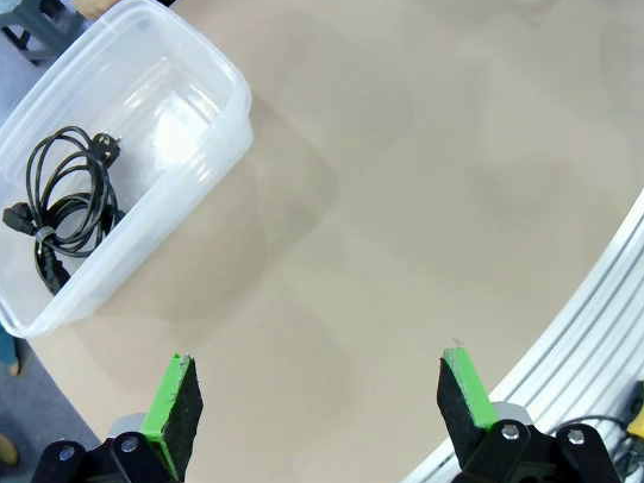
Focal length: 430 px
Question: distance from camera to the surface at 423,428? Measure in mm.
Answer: Roughly 397mm

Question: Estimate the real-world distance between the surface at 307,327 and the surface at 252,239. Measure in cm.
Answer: Roughly 10.6cm

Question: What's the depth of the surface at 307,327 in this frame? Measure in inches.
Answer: Roughly 16.6in

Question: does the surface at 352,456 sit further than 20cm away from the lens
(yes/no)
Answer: Yes

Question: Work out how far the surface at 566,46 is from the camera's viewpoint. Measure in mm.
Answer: Roughly 431mm

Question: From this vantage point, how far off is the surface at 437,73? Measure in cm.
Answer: Roughly 44.3cm

